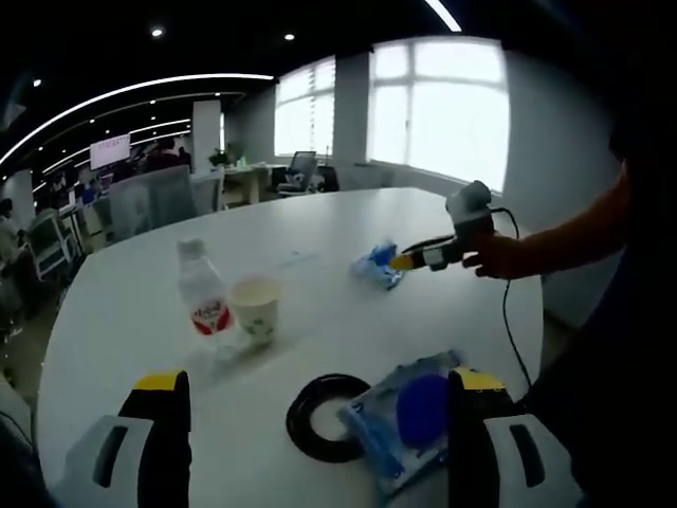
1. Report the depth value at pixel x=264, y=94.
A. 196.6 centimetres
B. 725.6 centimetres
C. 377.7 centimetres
C
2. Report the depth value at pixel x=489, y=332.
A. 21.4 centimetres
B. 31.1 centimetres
B
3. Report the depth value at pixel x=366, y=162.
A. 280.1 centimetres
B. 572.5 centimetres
A
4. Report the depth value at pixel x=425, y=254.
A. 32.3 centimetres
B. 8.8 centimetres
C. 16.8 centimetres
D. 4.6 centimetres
A
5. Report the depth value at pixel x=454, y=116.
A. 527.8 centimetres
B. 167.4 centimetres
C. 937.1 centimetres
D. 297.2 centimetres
B
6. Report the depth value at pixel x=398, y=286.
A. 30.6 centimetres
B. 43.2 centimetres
B
